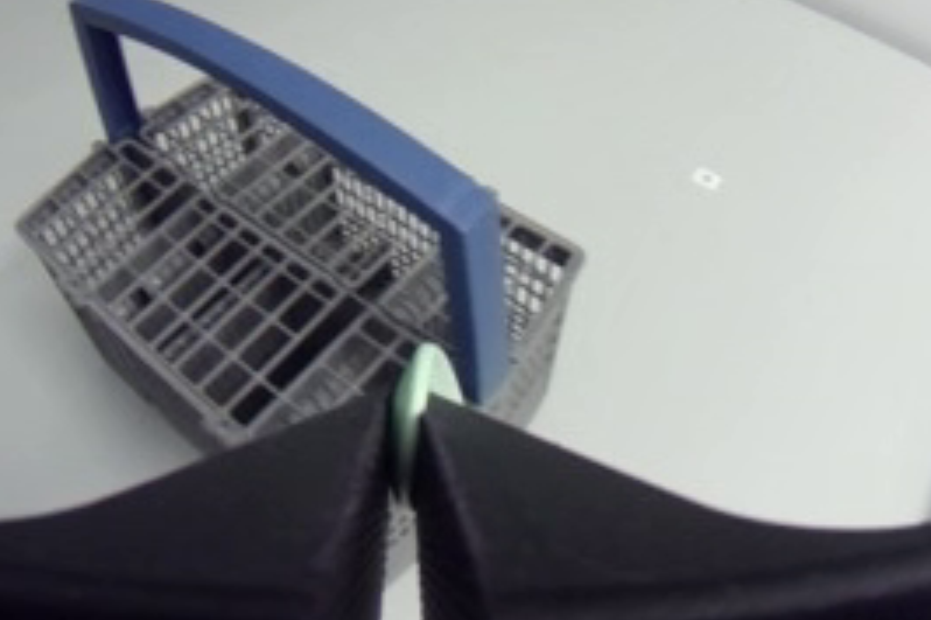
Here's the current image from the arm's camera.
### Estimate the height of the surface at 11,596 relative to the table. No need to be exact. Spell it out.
thirty-three centimetres

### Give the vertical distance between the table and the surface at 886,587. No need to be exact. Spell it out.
thirty-three centimetres

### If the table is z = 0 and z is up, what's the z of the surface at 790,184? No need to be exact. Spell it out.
zero centimetres

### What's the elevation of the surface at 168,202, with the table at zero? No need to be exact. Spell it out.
eleven centimetres

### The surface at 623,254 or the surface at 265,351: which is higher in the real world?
the surface at 265,351

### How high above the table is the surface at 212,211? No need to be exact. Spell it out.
twelve centimetres

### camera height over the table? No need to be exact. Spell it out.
thirty-seven centimetres

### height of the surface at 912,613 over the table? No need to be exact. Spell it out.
thirty-three centimetres

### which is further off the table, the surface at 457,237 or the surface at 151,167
the surface at 457,237

